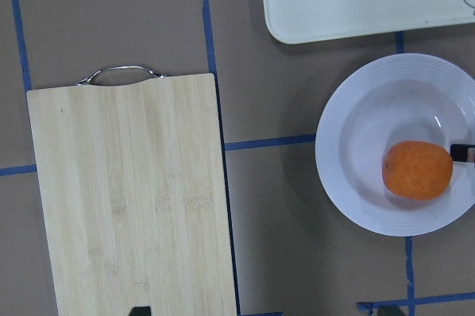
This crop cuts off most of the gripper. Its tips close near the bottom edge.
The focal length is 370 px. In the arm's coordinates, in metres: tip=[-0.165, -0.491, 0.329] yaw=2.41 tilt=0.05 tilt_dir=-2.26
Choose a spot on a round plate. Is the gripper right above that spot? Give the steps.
Round plate: pixel (406, 96)
Spot straight below the gripper: (244, 209)
Error right in the image ≈ 0.207 m
Error up in the image ≈ 0.141 m
Image right, in the arm's axes = (cos(yaw), sin(yaw)) = (cos(2.41), sin(2.41)) = (-0.744, 0.668)
Image up, in the arm's axes = (-sin(yaw), cos(yaw)) = (-0.668, -0.744)
Move = error right × image right + error up × image up = 0.207 × (-0.744, 0.668) + 0.141 × (-0.668, -0.744) = (-0.248, 0.033) m
New position = tip + move = (-0.165, -0.491) + (-0.248, 0.033) = (-0.413, -0.458) m
Length of the move = √((-0.248)² + 0.033²) = 0.250 m
Lined up (within 0.02 m)? 0.250 ≥ 0.02, so no
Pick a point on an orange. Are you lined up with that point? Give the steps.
Orange: pixel (416, 166)
Spot straight below the gripper: (244, 209)
Error right in the image ≈ 0.197 m
Error up in the image ≈ 0.055 m
Image right, in the arm's axes = (cos(yaw), sin(yaw)) = (cos(2.41), sin(2.41)) = (-0.744, 0.668)
Image up, in the arm's axes = (-sin(yaw), cos(yaw)) = (-0.668, -0.744)
Move = error right × image right + error up × image up = 0.197 × (-0.744, 0.668) + 0.055 × (-0.668, -0.744) = (-0.183, 0.091) m
New position = tip + move = (-0.165, -0.491) + (-0.183, 0.091) = (-0.348, -0.400) m
Length of the move = √((-0.183)² + 0.091²) = 0.204 m
Lined up (within 0.02 m)? 0.204 ≥ 0.02, so no
